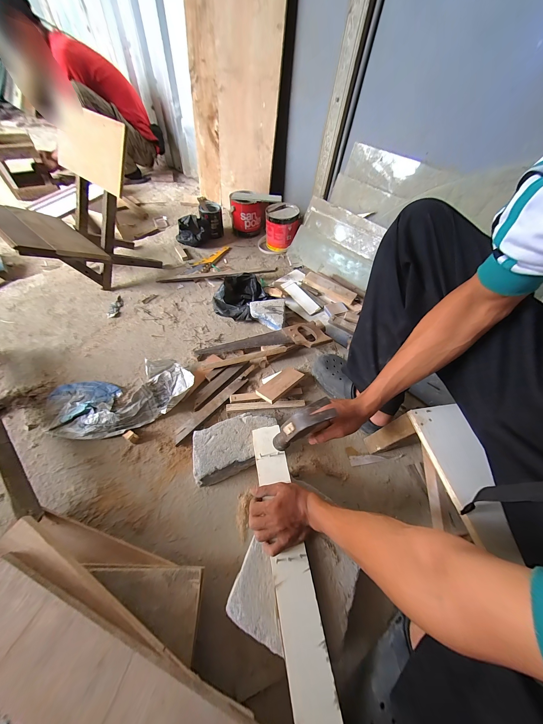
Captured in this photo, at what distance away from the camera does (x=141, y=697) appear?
31.4 centimetres

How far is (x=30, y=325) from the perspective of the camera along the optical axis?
771 mm

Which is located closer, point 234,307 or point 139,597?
point 139,597

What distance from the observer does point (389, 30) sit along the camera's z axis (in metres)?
0.713

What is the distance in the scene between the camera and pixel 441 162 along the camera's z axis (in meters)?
0.764

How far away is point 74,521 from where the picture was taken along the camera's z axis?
46.8cm

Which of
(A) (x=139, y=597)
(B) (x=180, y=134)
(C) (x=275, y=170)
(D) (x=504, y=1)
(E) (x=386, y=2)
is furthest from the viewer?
(B) (x=180, y=134)

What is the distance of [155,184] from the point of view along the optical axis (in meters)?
1.513

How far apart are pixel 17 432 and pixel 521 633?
91.3cm

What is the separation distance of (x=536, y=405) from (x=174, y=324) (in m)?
0.883

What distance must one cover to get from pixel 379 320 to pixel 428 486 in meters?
0.367

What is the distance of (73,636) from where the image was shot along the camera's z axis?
331 mm

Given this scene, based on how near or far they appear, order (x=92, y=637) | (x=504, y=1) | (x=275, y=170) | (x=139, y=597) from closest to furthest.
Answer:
(x=92, y=637) → (x=139, y=597) → (x=504, y=1) → (x=275, y=170)

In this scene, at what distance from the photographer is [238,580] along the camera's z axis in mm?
409

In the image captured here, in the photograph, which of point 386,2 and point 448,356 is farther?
point 386,2

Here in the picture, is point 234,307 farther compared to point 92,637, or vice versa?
point 234,307

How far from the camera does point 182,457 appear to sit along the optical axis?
0.575 meters

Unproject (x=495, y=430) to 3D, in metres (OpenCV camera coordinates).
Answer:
(0.342, 0.104, 0.349)

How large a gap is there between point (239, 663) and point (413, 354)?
0.605 m

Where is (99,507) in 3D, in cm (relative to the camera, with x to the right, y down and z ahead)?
(-37.9, 32.0, 50.5)

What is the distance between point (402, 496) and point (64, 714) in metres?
0.658

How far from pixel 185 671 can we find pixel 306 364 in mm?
664

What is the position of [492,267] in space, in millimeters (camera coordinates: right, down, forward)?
(291, -124, 301)
